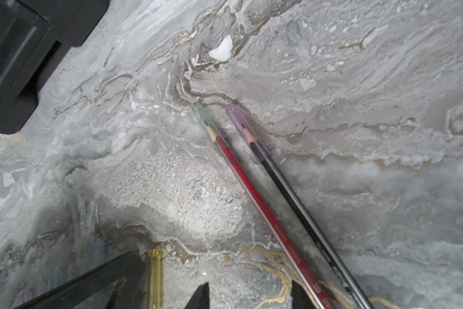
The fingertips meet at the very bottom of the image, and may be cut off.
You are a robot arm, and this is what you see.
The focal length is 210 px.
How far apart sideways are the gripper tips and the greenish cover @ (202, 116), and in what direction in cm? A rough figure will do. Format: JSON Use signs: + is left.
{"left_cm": 4}
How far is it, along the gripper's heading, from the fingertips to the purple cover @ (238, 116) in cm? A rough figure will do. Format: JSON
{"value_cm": 9}
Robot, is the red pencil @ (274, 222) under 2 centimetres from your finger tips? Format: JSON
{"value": false}
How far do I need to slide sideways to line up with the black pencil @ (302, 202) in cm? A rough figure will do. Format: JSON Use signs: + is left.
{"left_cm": -3}
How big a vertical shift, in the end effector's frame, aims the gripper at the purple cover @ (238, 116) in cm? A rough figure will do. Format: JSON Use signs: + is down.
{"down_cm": -6}
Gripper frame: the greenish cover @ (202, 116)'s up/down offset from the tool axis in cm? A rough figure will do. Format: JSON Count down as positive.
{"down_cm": -5}
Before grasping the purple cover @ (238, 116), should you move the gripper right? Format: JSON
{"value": false}
